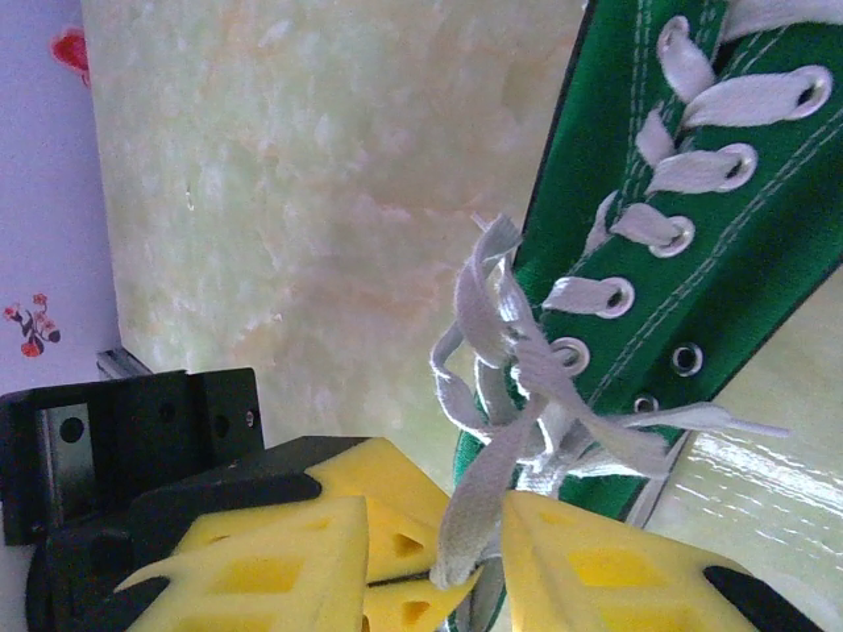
In standard image pixel coordinates, would the check x(the shoe) < x(the top eyelet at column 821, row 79) pass?
Yes.
A curtain is raised over the photo from its bottom edge. Which of the shoe or the top eyelet gets covered first?
The shoe.
Which side of the top eyelet needs a block so the shoe can't slide sideways into it, right or left, from the camera's view?
Left.
